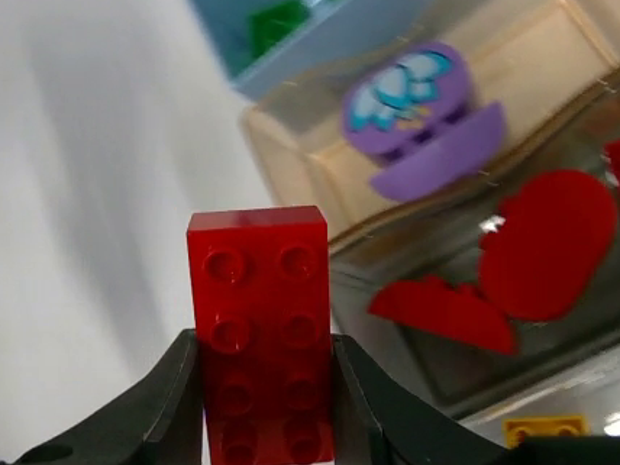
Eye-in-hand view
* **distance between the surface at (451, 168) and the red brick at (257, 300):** 14 cm
